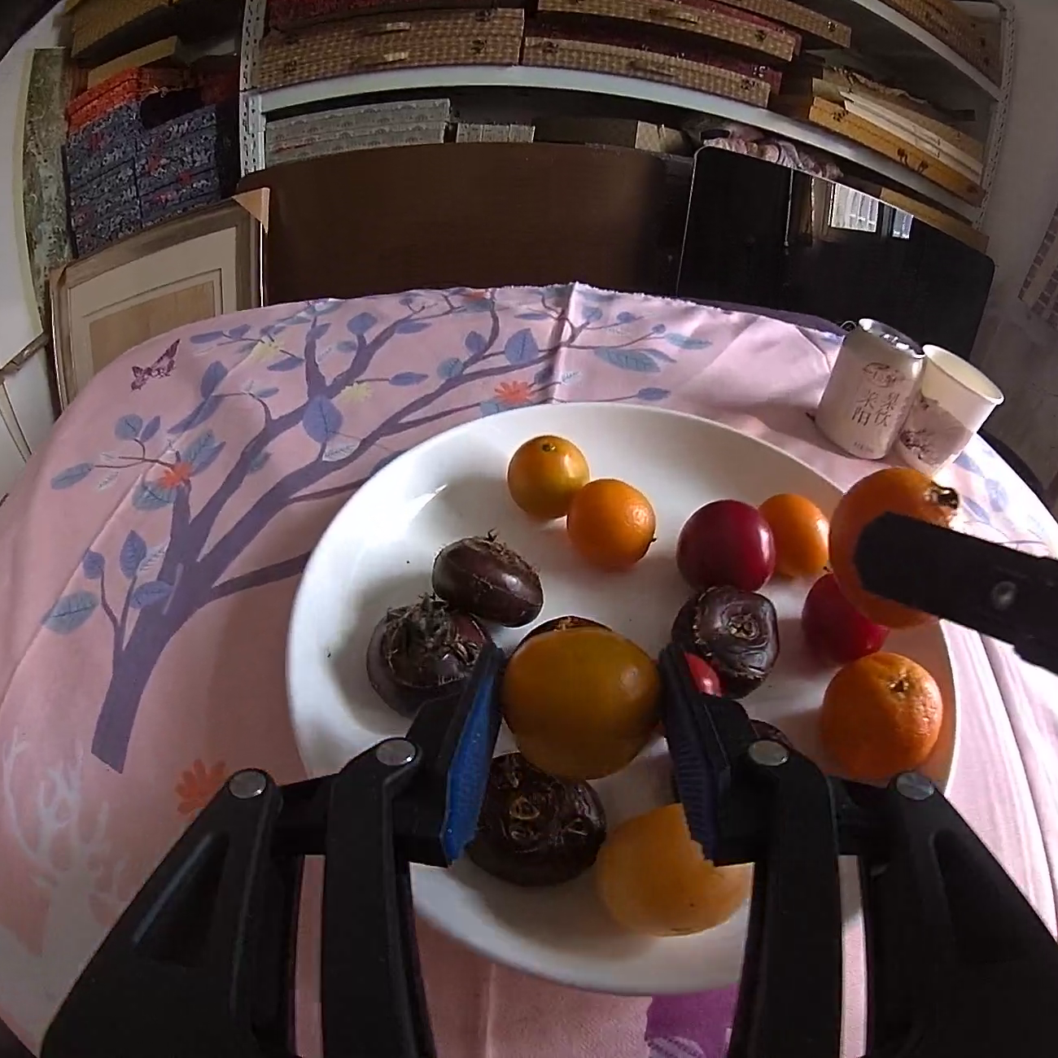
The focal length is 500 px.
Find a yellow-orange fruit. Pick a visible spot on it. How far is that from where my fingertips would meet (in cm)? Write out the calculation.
Where the fingertips would meet: at (578, 665), depth ~ 13.1 cm
Yellow-orange fruit: at (580, 710), depth ~ 9.8 cm
Ahead = object depth - fingertip depth = 9.8 - 13.1 = -3.3 cm
Right of the fingertips ~ 0.1 cm
Down from the fingertips ~ 0.1 cm
Total distance = sqrt(ahead**2 + right**2 + down**2) = sqrt((-3.3)**2 + 0.1**2 + 0.1**2) = 3.3 cm
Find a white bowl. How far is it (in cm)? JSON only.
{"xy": [391, 522], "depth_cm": 19.8}
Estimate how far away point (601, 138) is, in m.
0.823
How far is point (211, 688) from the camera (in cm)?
15.2
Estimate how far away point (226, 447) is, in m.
0.251
